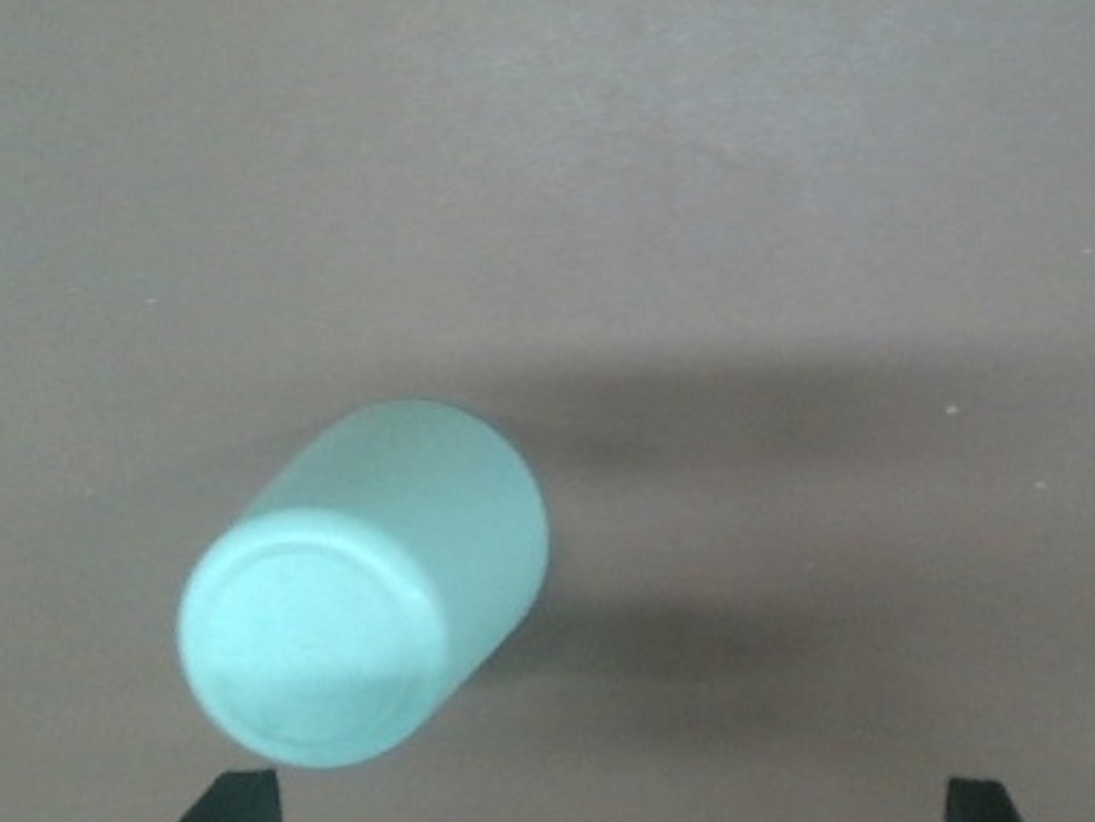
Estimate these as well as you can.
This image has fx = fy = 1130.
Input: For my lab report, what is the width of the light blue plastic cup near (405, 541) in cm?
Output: ~5.7 cm
